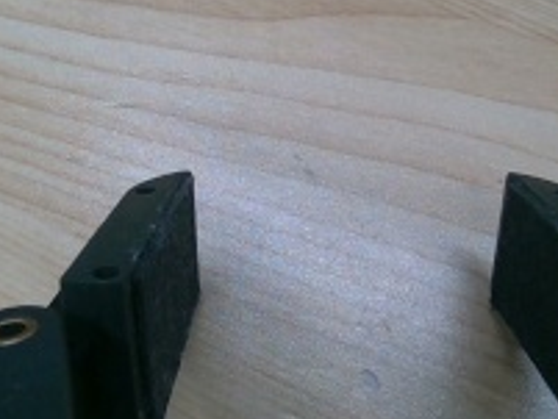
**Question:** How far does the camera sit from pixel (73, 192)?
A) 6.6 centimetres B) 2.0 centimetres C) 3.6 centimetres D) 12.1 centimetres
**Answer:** D) 12.1 centimetres

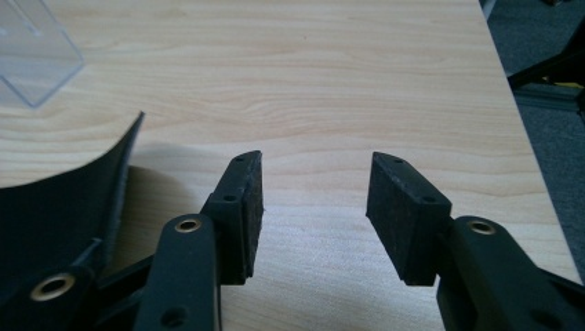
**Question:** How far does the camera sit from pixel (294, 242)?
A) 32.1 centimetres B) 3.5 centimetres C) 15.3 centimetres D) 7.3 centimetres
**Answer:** C) 15.3 centimetres

